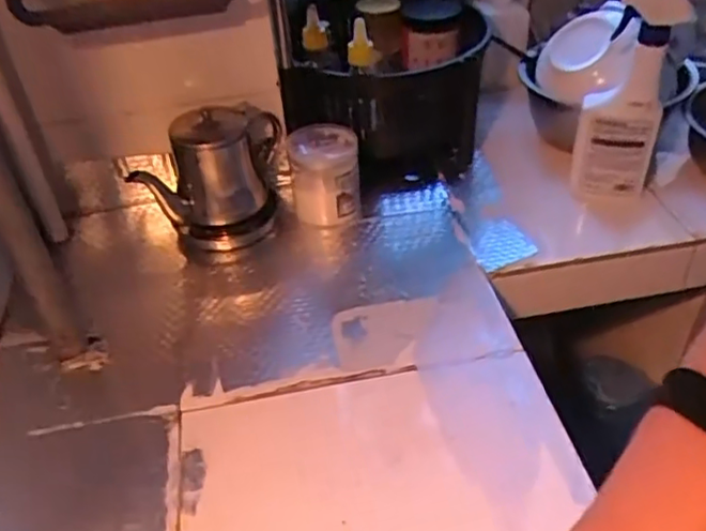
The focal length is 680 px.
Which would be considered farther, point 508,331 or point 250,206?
point 250,206

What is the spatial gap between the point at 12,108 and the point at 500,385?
576 millimetres

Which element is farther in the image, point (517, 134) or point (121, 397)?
point (517, 134)

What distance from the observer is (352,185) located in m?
0.778

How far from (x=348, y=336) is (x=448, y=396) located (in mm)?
124

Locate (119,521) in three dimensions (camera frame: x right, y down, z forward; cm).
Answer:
(-18.7, 20.5, 54.2)

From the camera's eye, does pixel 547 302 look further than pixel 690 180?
No

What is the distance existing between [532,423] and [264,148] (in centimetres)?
47.1

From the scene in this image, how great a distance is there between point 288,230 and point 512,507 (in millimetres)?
420

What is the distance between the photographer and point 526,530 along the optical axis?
514mm

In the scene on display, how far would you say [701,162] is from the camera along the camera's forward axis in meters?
0.830

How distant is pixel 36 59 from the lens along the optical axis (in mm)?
685

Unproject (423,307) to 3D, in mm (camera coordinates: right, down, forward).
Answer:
(73, 44, 707)

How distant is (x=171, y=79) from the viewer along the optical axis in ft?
2.630

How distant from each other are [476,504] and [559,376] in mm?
498

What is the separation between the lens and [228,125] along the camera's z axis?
29.54 inches

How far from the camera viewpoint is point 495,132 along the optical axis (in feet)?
3.336

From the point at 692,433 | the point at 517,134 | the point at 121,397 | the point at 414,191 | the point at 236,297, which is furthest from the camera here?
the point at 517,134

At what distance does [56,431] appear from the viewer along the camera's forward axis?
1.994 ft

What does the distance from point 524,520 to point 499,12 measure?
0.725 metres

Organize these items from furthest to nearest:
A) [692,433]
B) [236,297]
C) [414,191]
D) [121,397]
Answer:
[414,191], [236,297], [121,397], [692,433]

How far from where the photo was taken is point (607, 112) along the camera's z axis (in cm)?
76.6

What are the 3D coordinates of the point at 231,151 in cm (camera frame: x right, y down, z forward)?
(-13.3, -12.5, 74.3)
